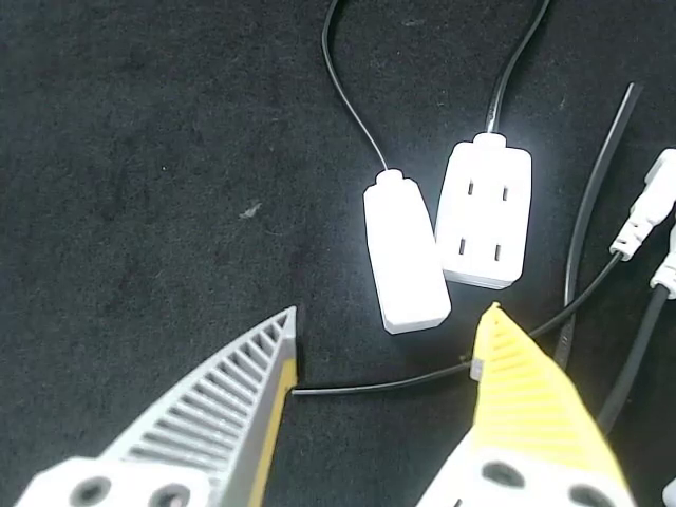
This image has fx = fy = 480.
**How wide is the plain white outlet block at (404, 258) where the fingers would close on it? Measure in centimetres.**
Approx. 2.1 cm.

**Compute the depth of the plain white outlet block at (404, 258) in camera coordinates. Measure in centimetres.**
Approx. 15.0 cm.

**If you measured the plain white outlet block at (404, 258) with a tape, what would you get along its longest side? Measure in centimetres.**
Approx. 5.4 cm.

